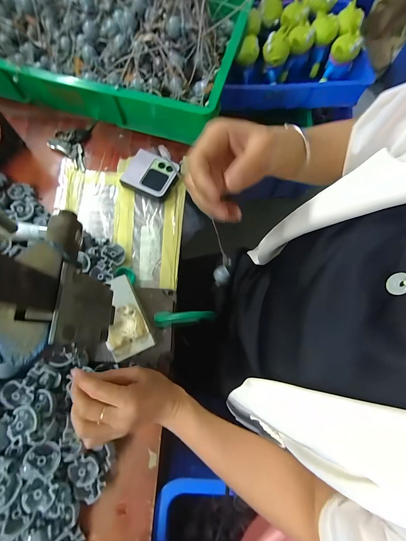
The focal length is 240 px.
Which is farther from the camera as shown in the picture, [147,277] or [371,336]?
[147,277]

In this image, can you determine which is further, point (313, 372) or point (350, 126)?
point (350, 126)

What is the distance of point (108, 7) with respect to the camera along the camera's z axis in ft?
1.522

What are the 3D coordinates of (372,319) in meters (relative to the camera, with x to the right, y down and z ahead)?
(0.124, 0.037, 0.180)

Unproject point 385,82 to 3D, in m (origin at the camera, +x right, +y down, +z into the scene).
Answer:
(1.171, -1.209, 1.653)

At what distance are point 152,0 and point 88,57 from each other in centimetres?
14.7

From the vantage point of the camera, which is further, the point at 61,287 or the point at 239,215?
the point at 239,215

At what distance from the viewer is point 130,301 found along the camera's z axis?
32.3cm

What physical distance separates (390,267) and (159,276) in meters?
0.294

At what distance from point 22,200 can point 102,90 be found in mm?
233

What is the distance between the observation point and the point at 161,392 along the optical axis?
0.284 metres

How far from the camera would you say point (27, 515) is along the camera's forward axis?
0.252 m

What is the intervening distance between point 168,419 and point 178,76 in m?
0.548

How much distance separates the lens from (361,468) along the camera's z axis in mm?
159

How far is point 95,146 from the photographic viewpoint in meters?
0.467

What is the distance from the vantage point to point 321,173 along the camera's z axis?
35.9 cm

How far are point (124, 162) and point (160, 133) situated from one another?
0.288 ft

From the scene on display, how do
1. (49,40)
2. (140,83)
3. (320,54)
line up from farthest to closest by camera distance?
(320,54)
(49,40)
(140,83)

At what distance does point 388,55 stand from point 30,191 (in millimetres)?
2443

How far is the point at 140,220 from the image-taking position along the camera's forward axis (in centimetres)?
42.3

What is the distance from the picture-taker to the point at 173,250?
0.402 meters

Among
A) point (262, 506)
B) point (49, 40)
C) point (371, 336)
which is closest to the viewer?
point (371, 336)

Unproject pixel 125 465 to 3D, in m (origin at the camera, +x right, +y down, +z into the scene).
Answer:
(-0.111, 0.276, 0.316)
